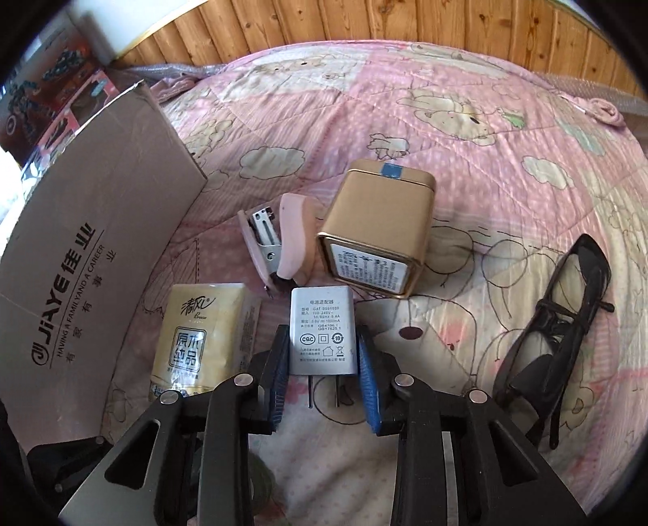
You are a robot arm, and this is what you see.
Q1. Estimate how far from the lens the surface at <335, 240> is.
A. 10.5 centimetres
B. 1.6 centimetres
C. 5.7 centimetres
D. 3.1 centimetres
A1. A. 10.5 centimetres

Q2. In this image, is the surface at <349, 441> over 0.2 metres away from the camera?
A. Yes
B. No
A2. B. No

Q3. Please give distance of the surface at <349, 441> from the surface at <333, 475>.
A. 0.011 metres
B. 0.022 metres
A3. B. 0.022 metres

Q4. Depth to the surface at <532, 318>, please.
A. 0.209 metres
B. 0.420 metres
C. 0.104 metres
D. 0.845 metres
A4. C. 0.104 metres

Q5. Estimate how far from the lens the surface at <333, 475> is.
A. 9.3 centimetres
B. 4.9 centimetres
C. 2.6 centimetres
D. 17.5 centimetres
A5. A. 9.3 centimetres

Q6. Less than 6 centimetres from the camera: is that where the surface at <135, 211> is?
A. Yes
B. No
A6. B. No

